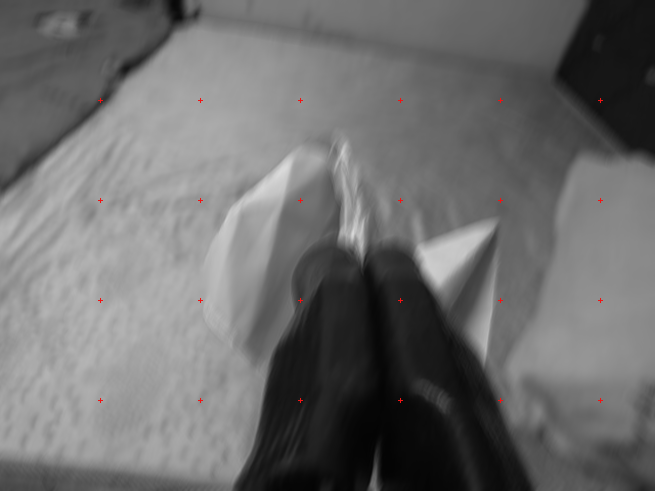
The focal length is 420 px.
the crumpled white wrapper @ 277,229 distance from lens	4.3 inches
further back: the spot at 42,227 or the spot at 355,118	the spot at 355,118
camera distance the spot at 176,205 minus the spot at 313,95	-13.9 inches
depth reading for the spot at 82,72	35.2 inches
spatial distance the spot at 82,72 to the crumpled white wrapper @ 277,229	39.8 inches
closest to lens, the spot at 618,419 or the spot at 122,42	the spot at 618,419
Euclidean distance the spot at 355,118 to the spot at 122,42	24.3 inches
